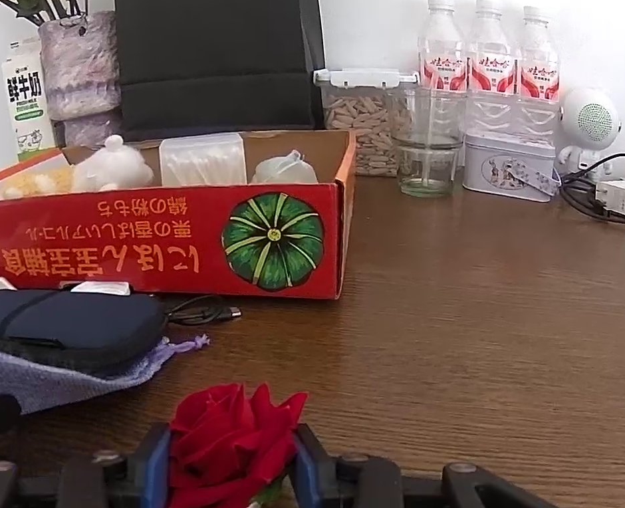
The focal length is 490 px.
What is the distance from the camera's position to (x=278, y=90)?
560 millimetres

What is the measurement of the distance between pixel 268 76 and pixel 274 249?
344 millimetres

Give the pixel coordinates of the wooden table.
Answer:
(530, 370)

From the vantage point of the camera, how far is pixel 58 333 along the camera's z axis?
202 mm

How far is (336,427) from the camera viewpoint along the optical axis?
0.21 meters

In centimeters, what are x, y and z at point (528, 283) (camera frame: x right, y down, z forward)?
(15.8, 1.7, 33.4)

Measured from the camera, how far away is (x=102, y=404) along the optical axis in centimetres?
21.7

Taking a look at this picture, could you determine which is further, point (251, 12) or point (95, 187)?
point (251, 12)

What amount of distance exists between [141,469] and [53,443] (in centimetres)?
13.5

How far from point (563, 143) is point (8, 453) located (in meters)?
0.66

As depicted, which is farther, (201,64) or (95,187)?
(201,64)

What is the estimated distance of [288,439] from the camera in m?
0.12

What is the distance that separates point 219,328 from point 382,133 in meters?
0.36

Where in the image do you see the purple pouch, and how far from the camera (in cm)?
(44,380), 16.8 cm

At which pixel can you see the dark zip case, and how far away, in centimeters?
[51,330], 20.3 centimeters

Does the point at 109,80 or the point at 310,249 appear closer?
the point at 310,249

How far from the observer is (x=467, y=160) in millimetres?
533

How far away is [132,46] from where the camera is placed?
0.57m

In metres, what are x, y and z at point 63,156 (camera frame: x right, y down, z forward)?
(-0.279, -0.119, 0.507)

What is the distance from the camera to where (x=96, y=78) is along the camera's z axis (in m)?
0.60

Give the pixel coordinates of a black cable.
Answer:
(204, 312)
